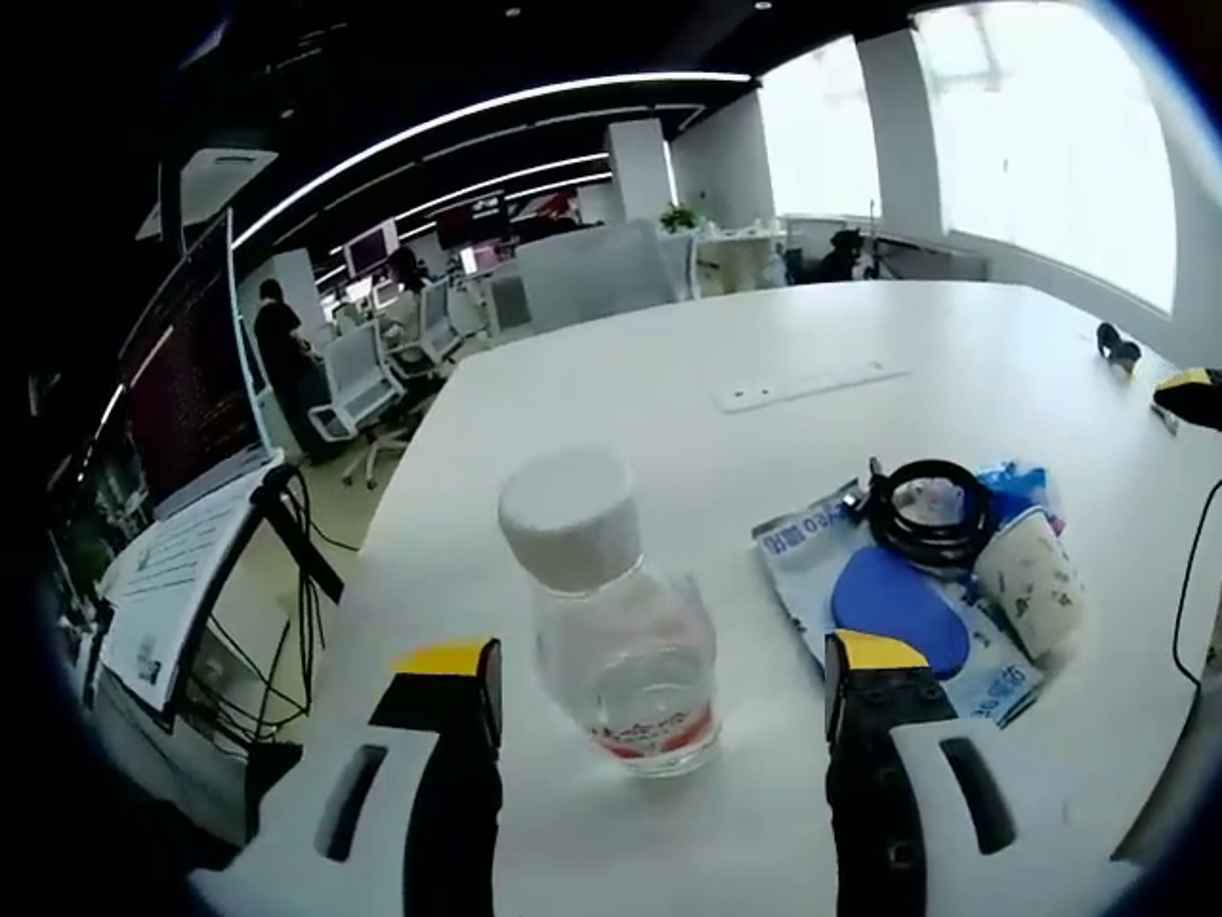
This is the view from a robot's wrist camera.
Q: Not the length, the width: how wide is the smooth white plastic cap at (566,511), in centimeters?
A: It's about 2.7 cm across.
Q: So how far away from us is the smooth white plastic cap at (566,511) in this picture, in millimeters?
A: That's 77 mm.
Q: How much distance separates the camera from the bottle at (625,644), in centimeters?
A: Depth: 9.3 cm.
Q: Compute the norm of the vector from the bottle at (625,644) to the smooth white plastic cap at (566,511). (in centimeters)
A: I'd say 4.0 cm.
